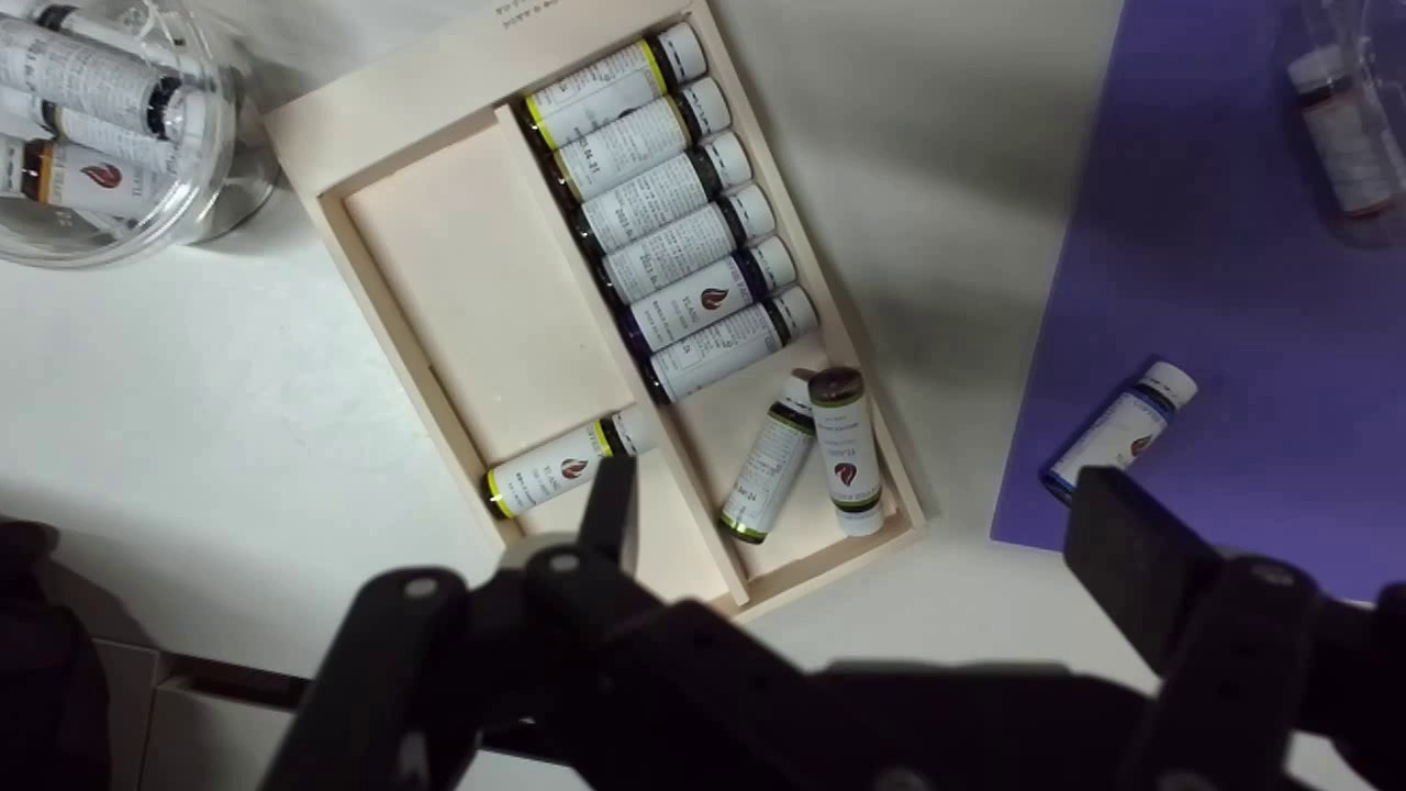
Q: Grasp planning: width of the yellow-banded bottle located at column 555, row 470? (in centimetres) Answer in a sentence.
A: A gripper closing on the yellow-banded bottle located at column 555, row 470 needs an opening of about 2.3 cm.
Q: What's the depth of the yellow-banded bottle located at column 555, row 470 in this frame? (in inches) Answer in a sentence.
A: The range from the camera to the yellow-banded bottle located at column 555, row 470 is 14.0 in.
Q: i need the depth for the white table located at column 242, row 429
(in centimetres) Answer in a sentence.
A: The white table located at column 242, row 429 sits 36.8 cm from the camera.
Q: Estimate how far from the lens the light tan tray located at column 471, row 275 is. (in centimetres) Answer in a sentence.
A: The distance from the camera to the light tan tray located at column 471, row 275 is 36.0 cm.
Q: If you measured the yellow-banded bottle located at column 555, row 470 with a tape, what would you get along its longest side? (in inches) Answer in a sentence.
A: In the real world, the longest dimension of the yellow-banded bottle located at column 555, row 470 is about 2.9 in.
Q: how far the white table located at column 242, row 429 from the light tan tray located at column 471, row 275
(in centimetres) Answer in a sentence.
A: Going straight from the white table located at column 242, row 429 to the light tan tray located at column 471, row 275 covers 12.7 cm.
